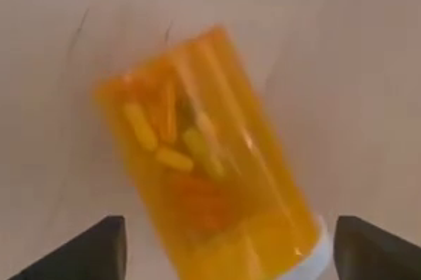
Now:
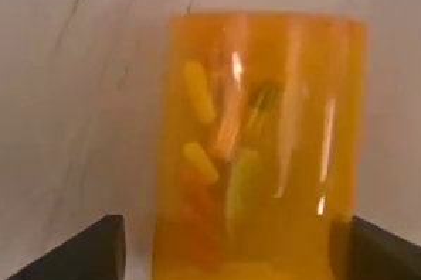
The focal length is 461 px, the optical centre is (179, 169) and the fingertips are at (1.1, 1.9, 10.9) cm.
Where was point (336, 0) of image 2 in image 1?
[285, 22]
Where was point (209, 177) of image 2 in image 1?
[186, 166]
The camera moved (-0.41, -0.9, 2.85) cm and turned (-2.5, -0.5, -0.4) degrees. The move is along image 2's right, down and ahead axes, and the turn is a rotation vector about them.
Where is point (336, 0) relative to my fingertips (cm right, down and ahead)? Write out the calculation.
Same point in image 1: (285, 22)
Lens distortion: small
Without the rotation = (285, 22) rotated by (2.5, 0.5, 0.4) degrees = (292, 0)
Shift in x = 292 - 336 = -44 px
Pixels from centre = 292 - 179 = 113 px
Depth = (focal length · move right - pixels from centre · move ahead) / shift = (461 · (-0.41) - 113 · 2.85) / (-44) = (-189.01 - 322.05) / (-44) = -511.06 / (-44) = 11.6 cm
Right of the camera = (x - centre x) · depth / focal length = (336 - 179) · 11.6 / 461 = 4.0 cm
Down from the camera = (y - centre y) · depth / focal length = (0 - 169) · 11.6 / 461 = -4.3 cm
Offset = (right, down, depth) - fingertips = (4.0, -4.3, 11.6) - (1.1, 1.9, 10.9) = (2.9, -6.2, 0.7) cm
If I closed now, would that point be between the fingertips? no
